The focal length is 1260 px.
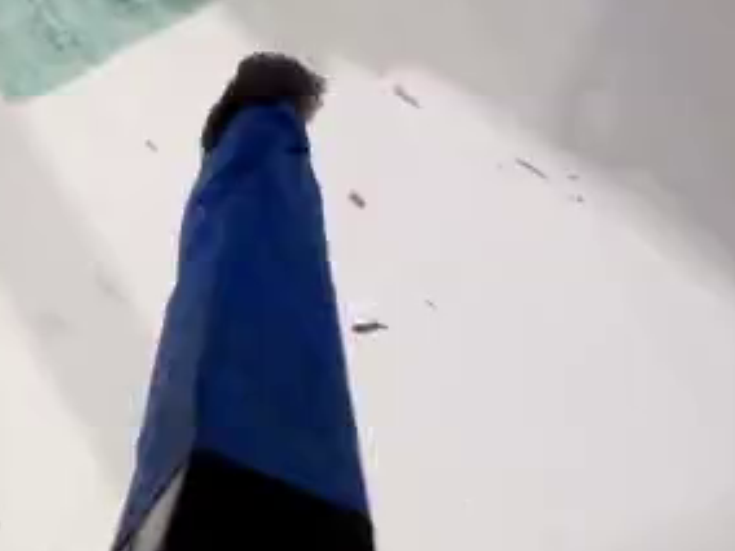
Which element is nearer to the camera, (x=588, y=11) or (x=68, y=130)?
(x=588, y=11)

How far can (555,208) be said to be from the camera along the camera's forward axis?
17.4 centimetres

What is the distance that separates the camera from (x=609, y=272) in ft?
0.578

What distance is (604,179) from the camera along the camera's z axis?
0.549ft

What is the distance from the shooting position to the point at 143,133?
0.650 ft

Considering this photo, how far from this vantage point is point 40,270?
231 mm

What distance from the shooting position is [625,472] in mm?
196

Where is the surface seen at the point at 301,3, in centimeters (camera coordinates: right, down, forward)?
(-0.9, -3.7, 17.1)

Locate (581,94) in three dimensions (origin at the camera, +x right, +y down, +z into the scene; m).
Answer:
(0.026, -0.023, 0.161)

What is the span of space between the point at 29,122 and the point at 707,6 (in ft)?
0.369

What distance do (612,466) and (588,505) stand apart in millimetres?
10

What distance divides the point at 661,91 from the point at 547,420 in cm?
6.0

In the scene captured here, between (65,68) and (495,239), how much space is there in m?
0.072

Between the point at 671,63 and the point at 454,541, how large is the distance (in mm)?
101

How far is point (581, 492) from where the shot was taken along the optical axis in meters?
0.203

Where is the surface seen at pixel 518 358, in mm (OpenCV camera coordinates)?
(22, 12, 193)

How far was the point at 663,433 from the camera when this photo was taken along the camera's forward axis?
0.189 metres

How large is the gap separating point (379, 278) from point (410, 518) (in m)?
0.051

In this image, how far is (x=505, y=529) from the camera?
0.216 metres
